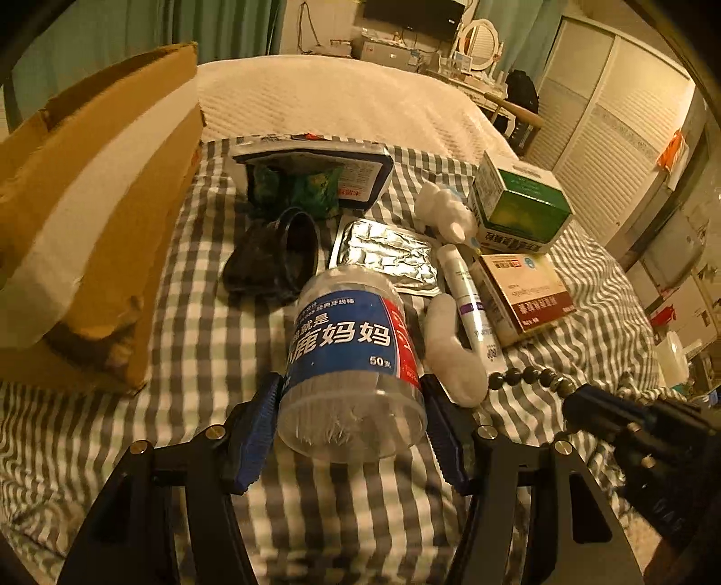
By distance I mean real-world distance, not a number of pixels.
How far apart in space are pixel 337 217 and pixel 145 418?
210 millimetres

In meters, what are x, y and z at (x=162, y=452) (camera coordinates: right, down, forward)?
(-0.062, 0.048, 0.067)

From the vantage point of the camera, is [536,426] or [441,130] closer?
[536,426]

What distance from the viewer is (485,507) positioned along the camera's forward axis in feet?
0.17

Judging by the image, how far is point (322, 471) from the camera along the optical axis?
12.7 centimetres

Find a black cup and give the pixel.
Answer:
(288, 256)

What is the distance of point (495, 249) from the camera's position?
24.8 cm

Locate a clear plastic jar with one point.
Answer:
(352, 355)

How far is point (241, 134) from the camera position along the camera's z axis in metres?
0.26

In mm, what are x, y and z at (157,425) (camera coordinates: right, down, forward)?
(-109, 66, 118)

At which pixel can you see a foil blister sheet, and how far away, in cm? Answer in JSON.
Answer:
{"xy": [383, 251], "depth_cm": 21.3}

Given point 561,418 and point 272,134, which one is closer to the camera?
point 561,418

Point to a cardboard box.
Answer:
(90,216)

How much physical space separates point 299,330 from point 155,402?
98 mm

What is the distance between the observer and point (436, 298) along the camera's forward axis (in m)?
0.20

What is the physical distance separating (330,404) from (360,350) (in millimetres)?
25

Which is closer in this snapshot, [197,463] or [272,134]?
[197,463]

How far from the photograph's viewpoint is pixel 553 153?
5.038 ft

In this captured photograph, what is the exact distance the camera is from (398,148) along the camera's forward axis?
11.04 inches

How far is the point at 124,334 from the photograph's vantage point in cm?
10.3

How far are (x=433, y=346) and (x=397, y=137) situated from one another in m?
0.28
